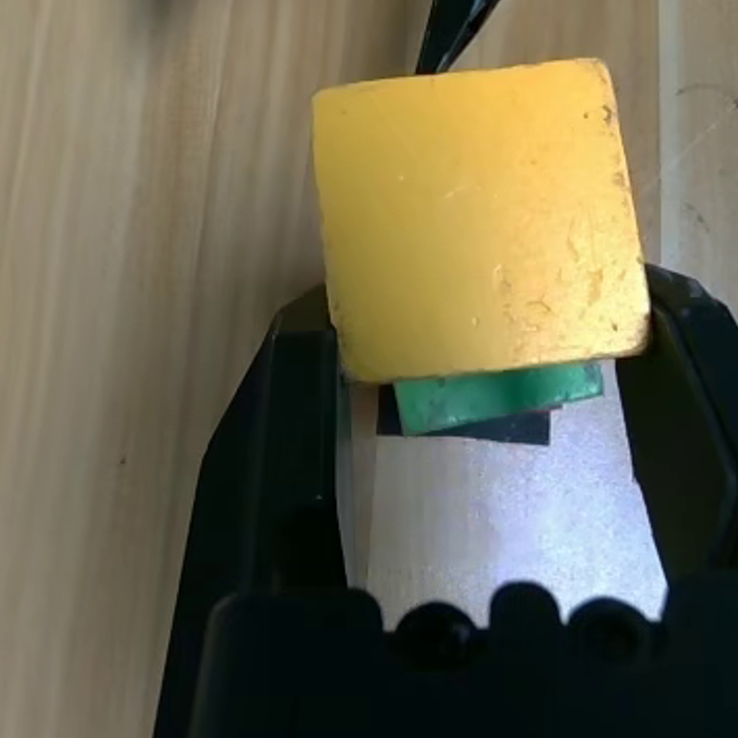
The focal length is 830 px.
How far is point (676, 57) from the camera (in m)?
0.261
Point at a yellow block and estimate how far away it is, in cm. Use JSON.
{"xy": [479, 211], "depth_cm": 11.2}
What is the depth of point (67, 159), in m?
0.260
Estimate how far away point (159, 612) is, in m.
0.231
